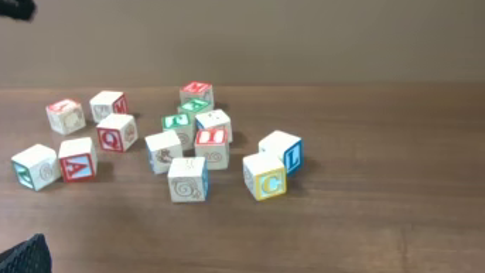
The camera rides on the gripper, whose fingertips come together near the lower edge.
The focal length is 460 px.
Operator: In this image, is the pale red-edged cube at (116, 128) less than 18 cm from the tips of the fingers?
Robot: No.
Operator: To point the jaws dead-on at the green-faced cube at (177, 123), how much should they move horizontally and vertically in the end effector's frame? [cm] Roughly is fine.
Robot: left: 10, then down: 16
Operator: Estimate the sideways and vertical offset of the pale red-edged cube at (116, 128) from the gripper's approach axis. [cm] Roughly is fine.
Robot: left: 17, then down: 16
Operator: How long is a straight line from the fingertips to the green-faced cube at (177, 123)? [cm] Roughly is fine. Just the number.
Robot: 40
